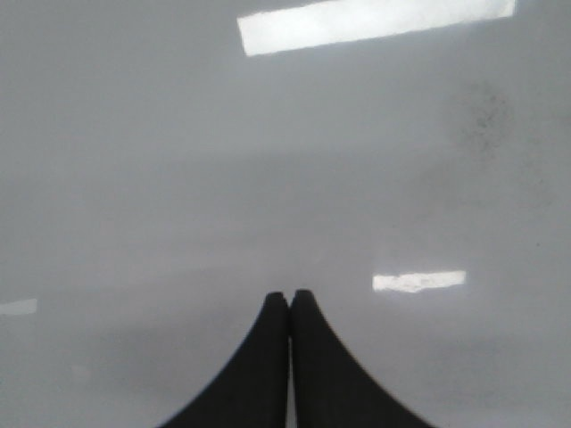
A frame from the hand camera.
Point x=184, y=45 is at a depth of 19 cm.
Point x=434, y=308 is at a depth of 17 cm.
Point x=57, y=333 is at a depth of 19 cm.
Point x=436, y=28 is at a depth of 18 cm.
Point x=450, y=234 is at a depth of 17 cm.
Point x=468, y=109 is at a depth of 17 cm.
